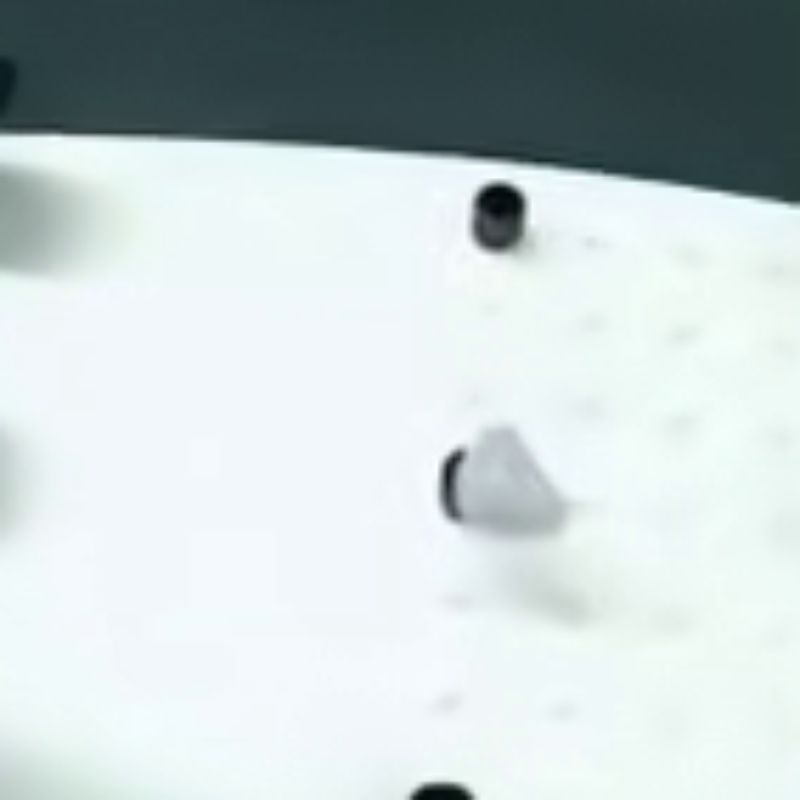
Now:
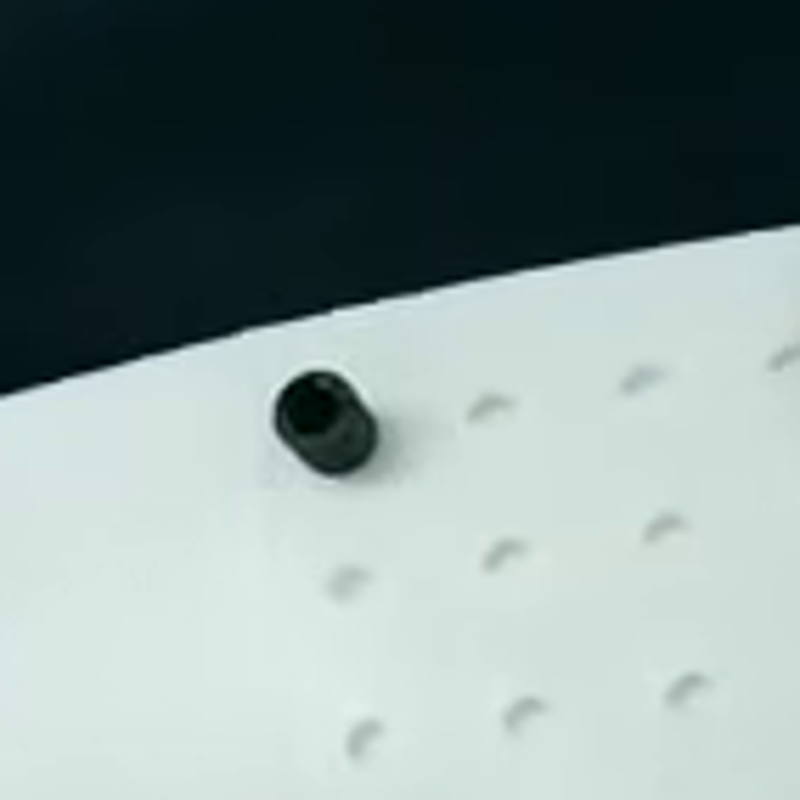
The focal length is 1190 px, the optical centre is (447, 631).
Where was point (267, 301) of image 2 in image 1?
[448, 146]
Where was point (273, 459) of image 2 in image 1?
[455, 228]
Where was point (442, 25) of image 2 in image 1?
[595, 25]
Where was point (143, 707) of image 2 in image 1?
[325, 348]
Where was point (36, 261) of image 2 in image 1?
[281, 71]
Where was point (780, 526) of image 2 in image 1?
[751, 355]
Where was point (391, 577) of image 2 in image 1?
[516, 314]
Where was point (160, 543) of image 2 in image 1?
[359, 257]
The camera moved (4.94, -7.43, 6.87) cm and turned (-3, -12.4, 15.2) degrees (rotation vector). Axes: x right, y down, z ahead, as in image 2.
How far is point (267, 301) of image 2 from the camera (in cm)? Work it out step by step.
In image 1: (448, 146)
Lens distortion: too large to triangulate
Depth by eye ≈ 17.0 cm
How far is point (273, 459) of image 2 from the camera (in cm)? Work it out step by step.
In image 1: (455, 228)
Lens distortion: too large to triangulate
Depth by eye ≈ 15.6 cm
